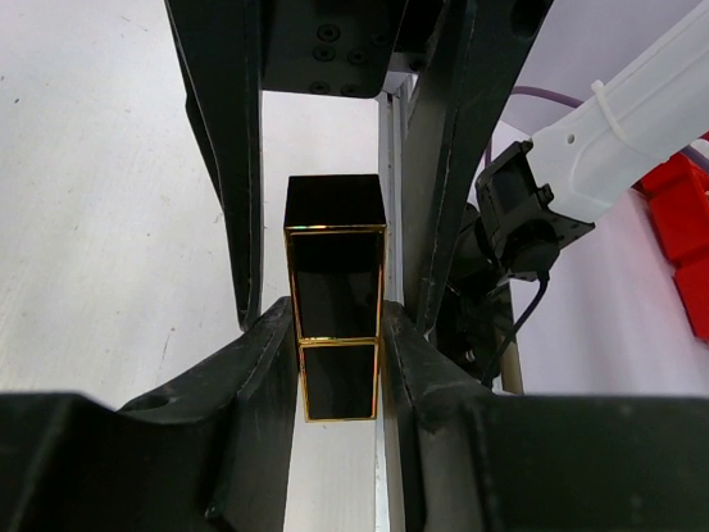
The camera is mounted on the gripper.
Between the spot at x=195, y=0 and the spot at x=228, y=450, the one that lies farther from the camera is the spot at x=195, y=0.
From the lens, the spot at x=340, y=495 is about 33 centimeters away.
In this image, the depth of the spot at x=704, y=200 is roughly 69 centimeters.
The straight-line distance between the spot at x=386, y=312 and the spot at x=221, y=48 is 7 centimeters.
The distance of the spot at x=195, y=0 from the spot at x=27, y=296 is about 27 centimeters.
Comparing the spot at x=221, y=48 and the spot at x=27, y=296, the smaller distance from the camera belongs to the spot at x=221, y=48.
